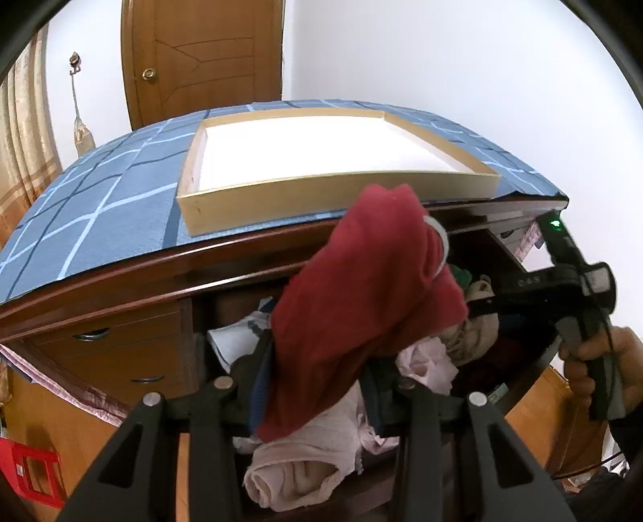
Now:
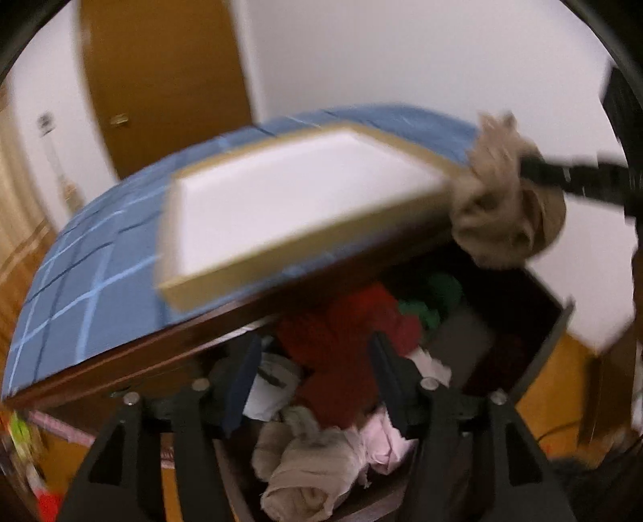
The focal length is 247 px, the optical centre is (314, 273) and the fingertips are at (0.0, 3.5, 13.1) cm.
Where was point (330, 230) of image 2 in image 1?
[364, 176]
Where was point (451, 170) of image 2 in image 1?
[475, 167]
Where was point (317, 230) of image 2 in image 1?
[352, 174]
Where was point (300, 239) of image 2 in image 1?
[334, 176]
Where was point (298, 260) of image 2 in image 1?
[328, 204]
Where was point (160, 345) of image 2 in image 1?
[160, 269]
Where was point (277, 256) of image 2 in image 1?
[309, 190]
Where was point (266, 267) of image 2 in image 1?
[296, 200]
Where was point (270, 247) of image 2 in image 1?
[305, 177]
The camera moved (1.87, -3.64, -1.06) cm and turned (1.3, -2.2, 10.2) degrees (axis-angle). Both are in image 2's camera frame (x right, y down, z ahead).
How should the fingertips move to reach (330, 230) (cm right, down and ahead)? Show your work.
Same point in image 1: (364, 176)
Lens distortion: too large to triangulate
Depth by eye ≈ 16.8 cm
Right of the camera = (x - centre x) · depth / focal length = (330 - 314) · 16.8 / 247 = 1.1 cm
Down from the camera = (y - centre y) · depth / focal length = (230 - 273) · 16.8 / 247 = -2.9 cm
From the fingertips = (right, down, depth) - fingertips = (1.1, -2.9, 16.8) - (0.0, 3.5, 13.1) = (1.1, -6.4, 3.7) cm
If I closed now, would that point be between the fingertips? no
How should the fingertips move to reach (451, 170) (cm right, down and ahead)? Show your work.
Same point in image 1: (475, 167)
Lens distortion: too large to triangulate
Depth by eye ≈ 23.4 cm
Right of the camera ≈ 15.7 cm
Down from the camera ≈ -11.8 cm
From the fingertips = (right, down, depth) - fingertips = (15.7, -11.8, 23.4) - (0.0, 3.5, 13.1) = (15.7, -15.3, 10.3) cm
If I closed now, would that point be between the fingertips? no
